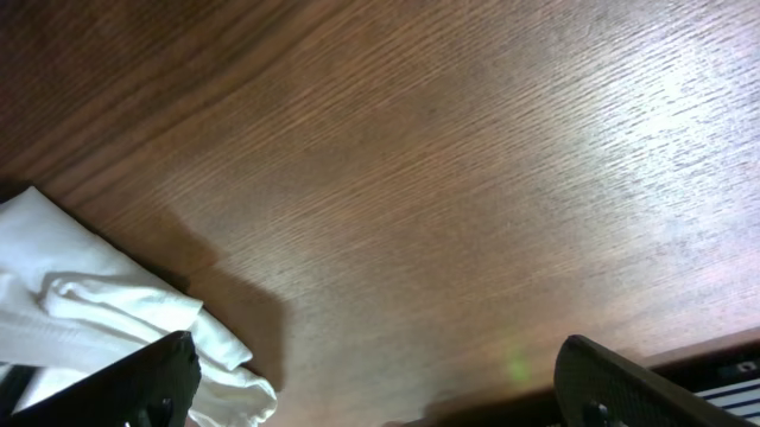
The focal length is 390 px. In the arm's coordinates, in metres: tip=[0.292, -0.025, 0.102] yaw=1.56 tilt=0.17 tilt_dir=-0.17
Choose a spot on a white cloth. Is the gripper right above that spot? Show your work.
White cloth: at (88, 307)
Going straight down, the gripper lands at: (384, 153)
Gap right in the picture ~ -0.183 m
Gap up in the picture ~ -0.102 m
Picture right, in the arm's axes = (cos(yaw), sin(yaw)) = (cos(1.56), sin(1.56)) = (0.011, 1.000)
Picture up, in the arm's axes = (-sin(yaw), cos(yaw)) = (-1.000, 0.011)
Move = gap right * picture right + gap up * picture up = -0.183 * (0.011, 1.000) + (-0.102) * (-1.000, 0.011) = (0.100, -0.184) m
New position = tip + move = (0.292, -0.025) + (0.100, -0.184) = (0.392, -0.209) m
Length of the move = sqrt(0.100**2 + (-0.184)**2) = 0.209 m
Lined up (within 0.02 m)? 0.209 >= 0.02, so no
